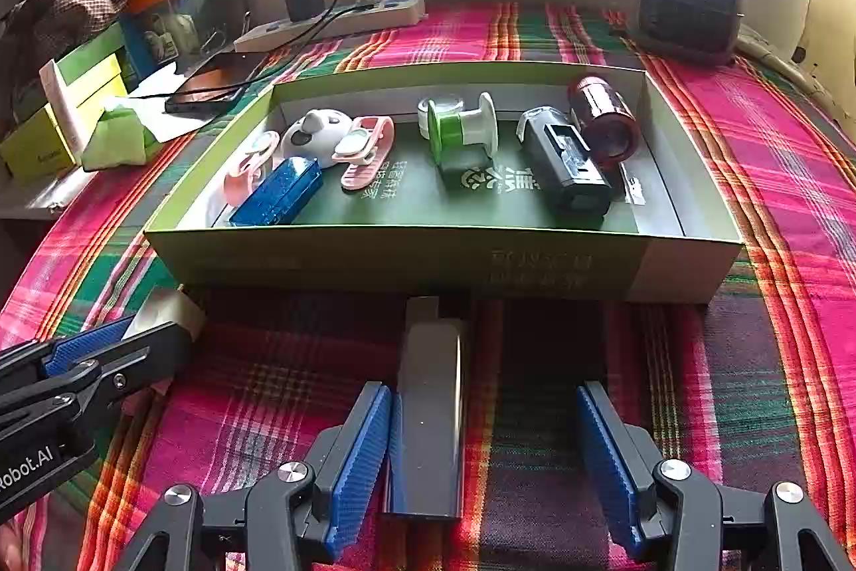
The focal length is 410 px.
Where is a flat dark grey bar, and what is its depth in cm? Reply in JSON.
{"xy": [431, 407], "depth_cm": 11.6}
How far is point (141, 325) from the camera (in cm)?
12.3
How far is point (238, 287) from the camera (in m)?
0.160
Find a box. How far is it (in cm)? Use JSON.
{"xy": [441, 260], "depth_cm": 13.5}
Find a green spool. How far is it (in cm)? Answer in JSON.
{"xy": [457, 129], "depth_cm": 18.6}
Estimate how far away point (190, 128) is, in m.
0.261
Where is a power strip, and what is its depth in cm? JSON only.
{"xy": [338, 25], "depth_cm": 39.6}
